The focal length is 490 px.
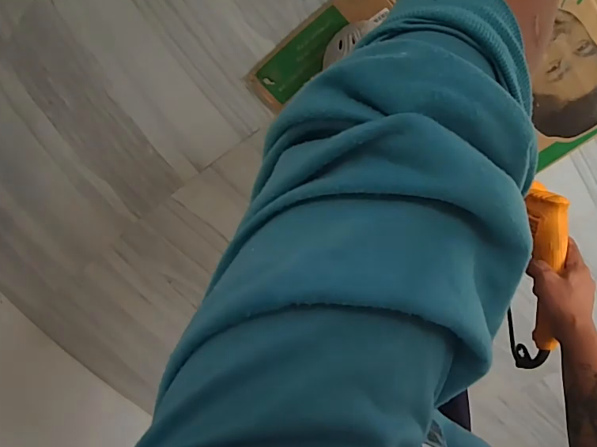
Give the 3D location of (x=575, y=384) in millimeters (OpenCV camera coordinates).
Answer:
(258, 166, 404)

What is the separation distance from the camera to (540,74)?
818 millimetres

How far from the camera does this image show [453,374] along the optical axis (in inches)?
6.54

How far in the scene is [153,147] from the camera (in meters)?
1.09

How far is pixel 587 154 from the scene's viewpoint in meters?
0.92

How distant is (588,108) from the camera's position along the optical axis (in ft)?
2.75

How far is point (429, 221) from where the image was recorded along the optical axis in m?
0.14

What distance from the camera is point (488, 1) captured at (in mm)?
165

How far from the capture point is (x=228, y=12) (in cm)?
88.2

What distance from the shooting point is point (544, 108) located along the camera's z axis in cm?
86.0

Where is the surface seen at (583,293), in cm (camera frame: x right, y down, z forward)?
(30.7, 8.4, 46.6)

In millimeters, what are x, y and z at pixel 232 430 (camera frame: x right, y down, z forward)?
(-22, 56, 127)
